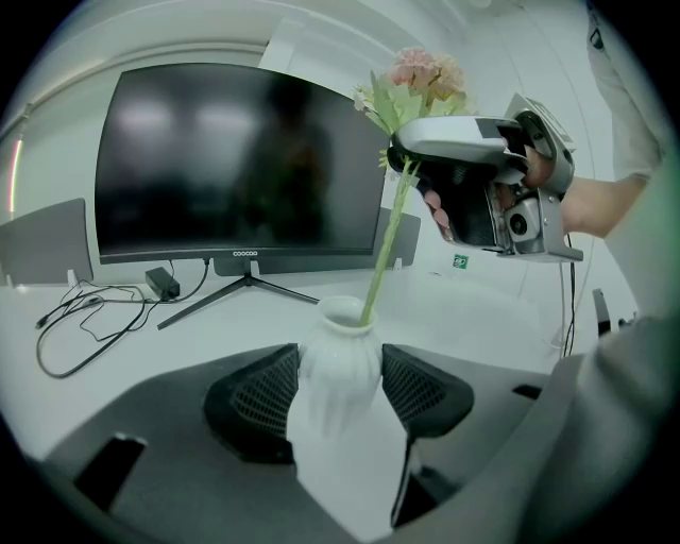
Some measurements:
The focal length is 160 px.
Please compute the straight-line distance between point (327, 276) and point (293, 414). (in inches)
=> My estimate is 15.2 in.
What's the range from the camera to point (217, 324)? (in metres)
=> About 0.222 m from the camera.
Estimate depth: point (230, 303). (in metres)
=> Close to 0.283 m.
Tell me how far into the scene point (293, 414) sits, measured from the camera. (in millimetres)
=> 125 mm from the camera.
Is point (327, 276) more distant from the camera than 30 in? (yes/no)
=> No.
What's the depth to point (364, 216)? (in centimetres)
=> About 36.9 cm from the camera.
